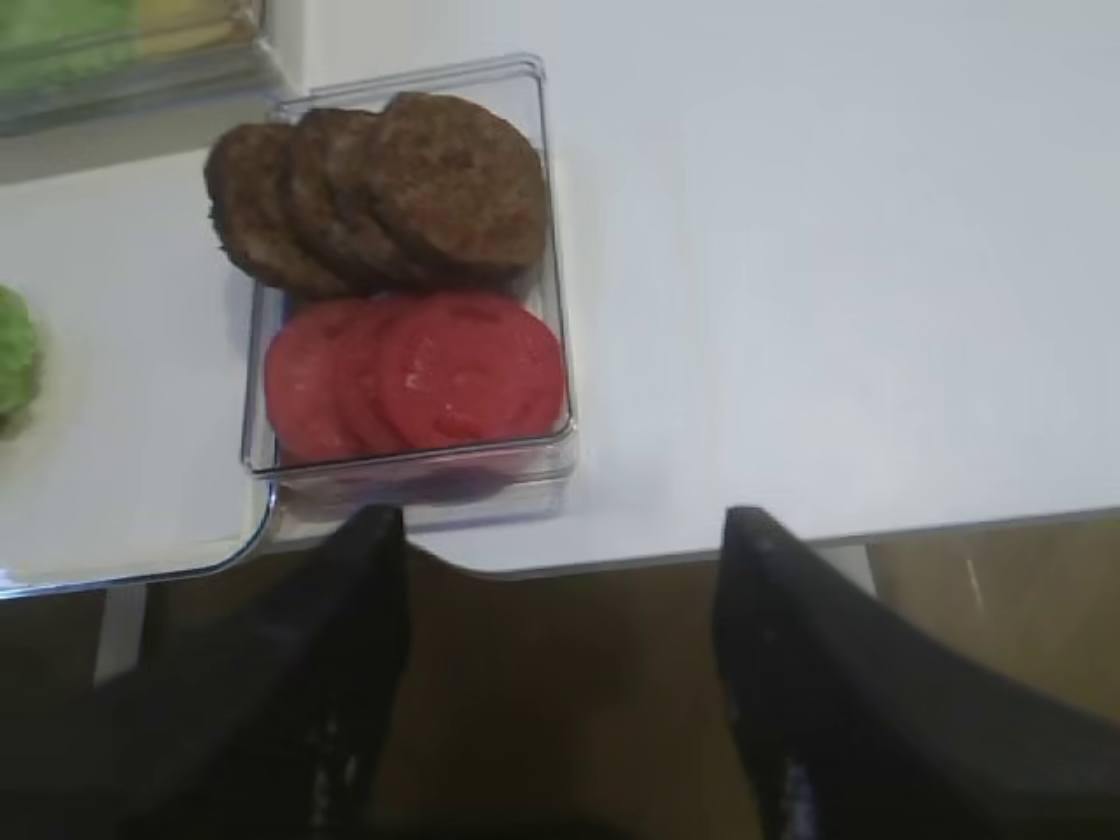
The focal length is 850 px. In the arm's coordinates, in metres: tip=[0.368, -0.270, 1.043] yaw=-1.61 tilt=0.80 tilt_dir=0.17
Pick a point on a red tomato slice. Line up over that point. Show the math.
Red tomato slice: pixel (468, 366)
Spot straight below the gripper: (680, 686)
Offset right in the picture ≈ -0.079 m
Offset up in the picture ≈ 0.125 m
Picture right, in the arm's axes = (cos(yaw), sin(yaw)) = (cos(-1.61), sin(-1.61)) = (-0.039, -0.999)
Picture up, in the arm's axes = (-sin(yaw), cos(yaw)) = (0.999, -0.039)
Move = offset right × picture right + offset up × picture up = -0.079 × (-0.039, -0.999) + 0.125 × (0.999, -0.039) = (0.128, 0.074) m
New position = tip + move = (0.368, -0.270) + (0.128, 0.074) = (0.496, -0.196) m
Length of the move = √(0.128² + 0.074²) = 0.148 m
Lined up to begin with (within 0.02 m)? 0.148 ≥ 0.02, so no
